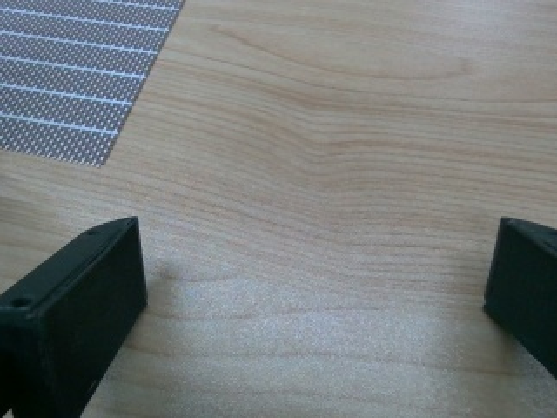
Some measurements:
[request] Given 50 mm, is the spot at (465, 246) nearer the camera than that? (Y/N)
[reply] N
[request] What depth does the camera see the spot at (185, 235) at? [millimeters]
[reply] Depth: 109 mm.
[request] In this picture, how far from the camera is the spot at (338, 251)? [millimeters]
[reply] 106 mm or so.
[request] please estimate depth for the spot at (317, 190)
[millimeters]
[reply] That's 115 mm.
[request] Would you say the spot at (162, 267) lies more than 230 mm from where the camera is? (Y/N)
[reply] N
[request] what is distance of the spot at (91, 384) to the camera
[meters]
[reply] The camera is 0.066 m from the spot at (91, 384).
